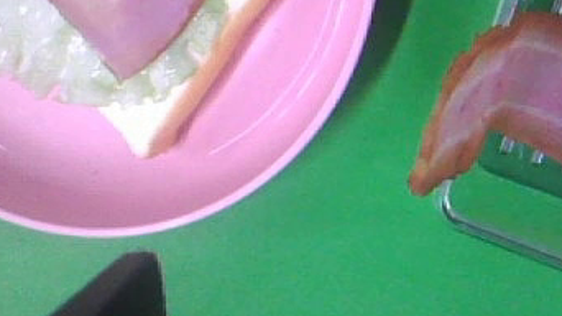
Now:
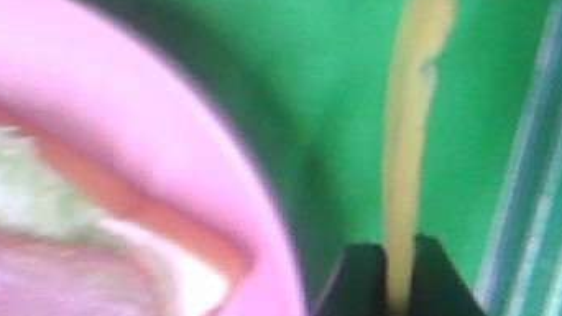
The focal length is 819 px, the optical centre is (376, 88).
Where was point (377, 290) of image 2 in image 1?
on the gripper
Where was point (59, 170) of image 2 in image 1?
out of view
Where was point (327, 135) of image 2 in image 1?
out of view
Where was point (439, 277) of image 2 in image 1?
on the gripper
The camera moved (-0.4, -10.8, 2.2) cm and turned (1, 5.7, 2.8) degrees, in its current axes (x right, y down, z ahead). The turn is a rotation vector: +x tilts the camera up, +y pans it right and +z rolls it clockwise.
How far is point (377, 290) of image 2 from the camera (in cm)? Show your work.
Same point in image 1: it moves with the camera, so can't triangulate
Estimated depth ≈ 10.1 cm
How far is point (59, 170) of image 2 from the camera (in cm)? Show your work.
Same point in image 1: out of view, so can't triangulate
Estimated depth ≈ 23.4 cm
